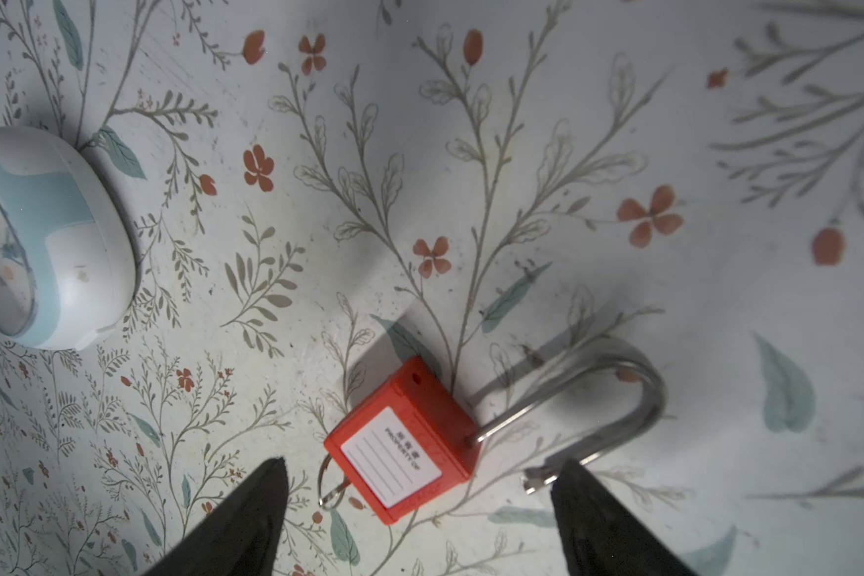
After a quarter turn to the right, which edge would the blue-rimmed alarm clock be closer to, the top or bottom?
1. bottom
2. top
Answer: 2.
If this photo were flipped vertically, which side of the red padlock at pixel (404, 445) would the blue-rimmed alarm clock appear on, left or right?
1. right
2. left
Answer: 2.
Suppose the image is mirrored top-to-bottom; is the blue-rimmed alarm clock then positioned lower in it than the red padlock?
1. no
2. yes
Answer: 2.
